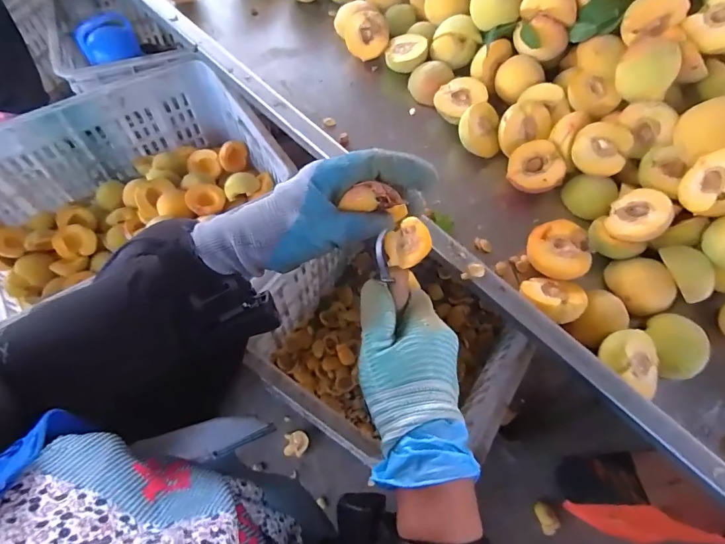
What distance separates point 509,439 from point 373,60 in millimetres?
603

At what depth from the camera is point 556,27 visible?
462mm

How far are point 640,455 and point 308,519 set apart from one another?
1.728 ft

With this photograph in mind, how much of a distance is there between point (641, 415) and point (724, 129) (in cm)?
29.0

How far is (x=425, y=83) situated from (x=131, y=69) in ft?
1.802

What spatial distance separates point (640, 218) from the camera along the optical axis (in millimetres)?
388

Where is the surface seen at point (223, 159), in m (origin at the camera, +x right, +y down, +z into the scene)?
(-0.261, -0.211, 0.774)

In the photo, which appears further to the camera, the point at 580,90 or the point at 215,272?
the point at 580,90

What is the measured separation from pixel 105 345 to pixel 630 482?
585 mm

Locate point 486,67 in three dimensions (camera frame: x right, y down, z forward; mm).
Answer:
(152, -251, 508)

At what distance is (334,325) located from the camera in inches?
29.61

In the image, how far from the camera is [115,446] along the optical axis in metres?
0.270

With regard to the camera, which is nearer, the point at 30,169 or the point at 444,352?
the point at 444,352

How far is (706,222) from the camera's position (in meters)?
0.387

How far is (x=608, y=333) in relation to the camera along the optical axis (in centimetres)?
36.6

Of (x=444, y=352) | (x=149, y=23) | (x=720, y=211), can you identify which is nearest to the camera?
(x=444, y=352)

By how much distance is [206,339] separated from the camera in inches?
13.05

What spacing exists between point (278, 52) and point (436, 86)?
0.226 metres

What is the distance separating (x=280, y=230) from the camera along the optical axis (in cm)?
29.9

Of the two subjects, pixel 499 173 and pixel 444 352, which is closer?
pixel 444 352

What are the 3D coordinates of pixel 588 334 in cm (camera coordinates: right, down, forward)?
(20.4, 5.6, 37.3)

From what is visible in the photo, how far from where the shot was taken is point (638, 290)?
0.394 metres

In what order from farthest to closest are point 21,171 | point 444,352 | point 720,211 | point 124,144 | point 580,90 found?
1. point 124,144
2. point 21,171
3. point 580,90
4. point 720,211
5. point 444,352
